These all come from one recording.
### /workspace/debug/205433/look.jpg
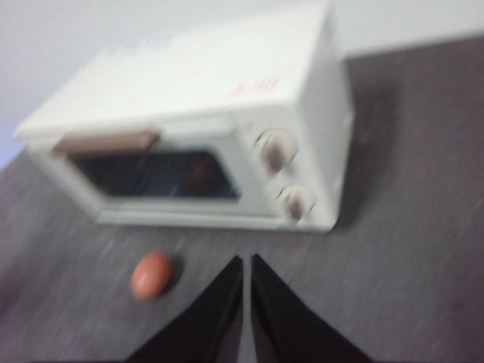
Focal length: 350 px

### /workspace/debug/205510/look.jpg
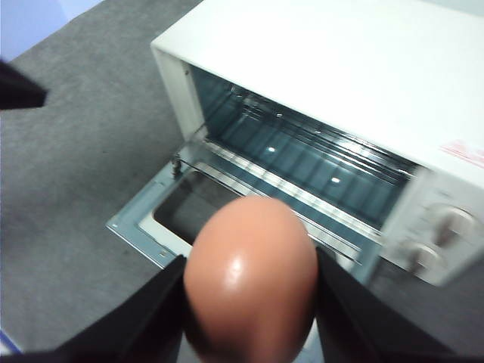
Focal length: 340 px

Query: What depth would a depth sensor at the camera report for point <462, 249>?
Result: Around 0.301 m
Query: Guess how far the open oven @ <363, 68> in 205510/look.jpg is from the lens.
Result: Around 0.318 m
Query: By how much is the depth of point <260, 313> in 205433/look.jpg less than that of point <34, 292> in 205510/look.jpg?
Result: 0.327 m
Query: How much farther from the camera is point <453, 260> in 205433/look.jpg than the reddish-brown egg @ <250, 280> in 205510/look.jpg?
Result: 0.258 m
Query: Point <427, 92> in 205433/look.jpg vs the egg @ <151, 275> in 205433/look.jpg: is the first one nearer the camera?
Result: No
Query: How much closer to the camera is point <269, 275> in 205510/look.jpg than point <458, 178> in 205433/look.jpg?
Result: 0.322 m
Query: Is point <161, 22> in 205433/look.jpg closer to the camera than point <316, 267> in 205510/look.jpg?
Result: No
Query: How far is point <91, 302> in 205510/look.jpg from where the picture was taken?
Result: Around 0.414 m
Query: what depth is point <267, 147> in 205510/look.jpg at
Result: Around 0.491 m
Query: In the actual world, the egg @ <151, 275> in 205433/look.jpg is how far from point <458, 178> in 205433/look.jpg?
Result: Around 0.377 m
